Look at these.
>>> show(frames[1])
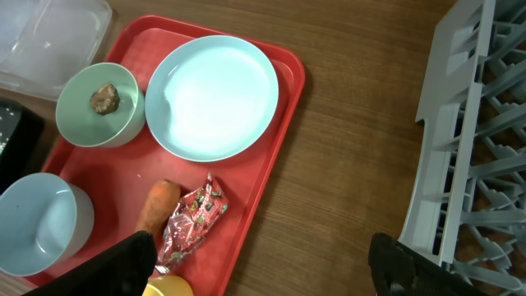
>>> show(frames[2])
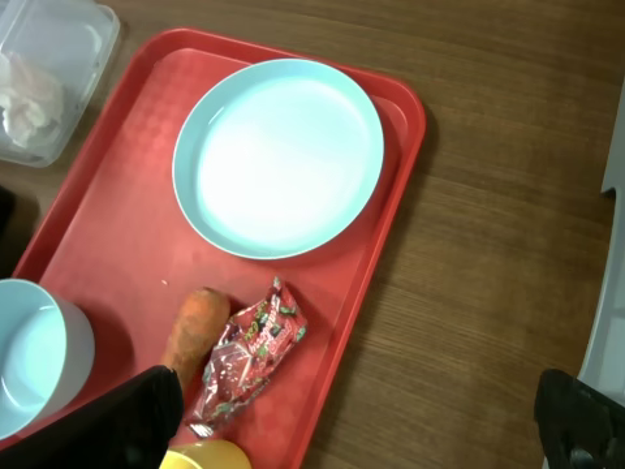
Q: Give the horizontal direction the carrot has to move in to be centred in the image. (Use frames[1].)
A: Right
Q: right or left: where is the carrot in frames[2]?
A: Left
